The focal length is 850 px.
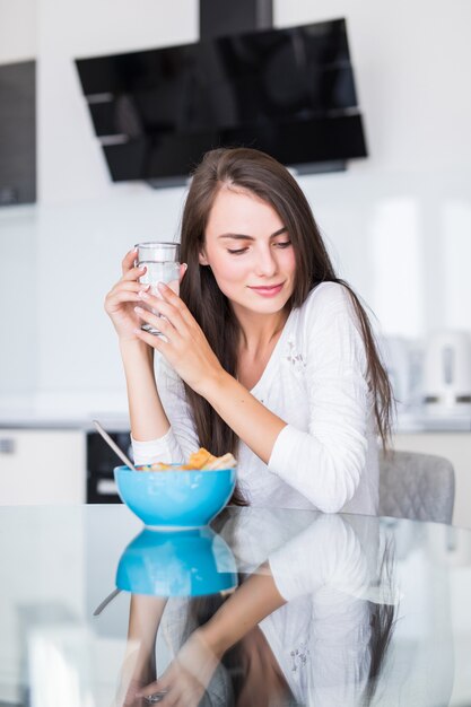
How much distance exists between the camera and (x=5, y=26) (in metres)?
4.05

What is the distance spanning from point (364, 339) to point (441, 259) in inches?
72.9

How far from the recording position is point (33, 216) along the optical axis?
12.8ft

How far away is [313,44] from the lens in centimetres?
311

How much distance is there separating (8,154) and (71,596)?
343 cm

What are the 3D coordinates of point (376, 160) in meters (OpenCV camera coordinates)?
(0.55, -0.75, 3.32)

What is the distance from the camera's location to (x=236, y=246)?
4.88 ft

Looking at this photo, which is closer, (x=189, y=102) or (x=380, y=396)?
(x=380, y=396)

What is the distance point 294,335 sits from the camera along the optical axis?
62.5 inches

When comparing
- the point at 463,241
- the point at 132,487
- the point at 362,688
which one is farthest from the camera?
the point at 463,241

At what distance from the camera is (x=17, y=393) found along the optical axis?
12.8 feet

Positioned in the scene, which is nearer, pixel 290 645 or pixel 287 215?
pixel 290 645

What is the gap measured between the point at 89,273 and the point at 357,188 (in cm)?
123

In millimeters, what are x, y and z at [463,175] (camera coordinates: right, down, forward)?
(858, -669, 3213)

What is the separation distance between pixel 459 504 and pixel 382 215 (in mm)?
1183

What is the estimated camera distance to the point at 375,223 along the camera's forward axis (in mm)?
3328

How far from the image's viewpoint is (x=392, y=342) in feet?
10.1

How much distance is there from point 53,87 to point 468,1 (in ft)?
5.94

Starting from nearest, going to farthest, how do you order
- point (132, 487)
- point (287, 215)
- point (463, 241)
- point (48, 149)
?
point (132, 487)
point (287, 215)
point (463, 241)
point (48, 149)

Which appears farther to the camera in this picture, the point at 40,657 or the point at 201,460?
the point at 201,460

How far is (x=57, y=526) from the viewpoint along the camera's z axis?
1246mm

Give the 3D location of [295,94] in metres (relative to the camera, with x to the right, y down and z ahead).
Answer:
(0.22, -0.97, 3.20)

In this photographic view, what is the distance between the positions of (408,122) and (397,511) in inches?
79.7
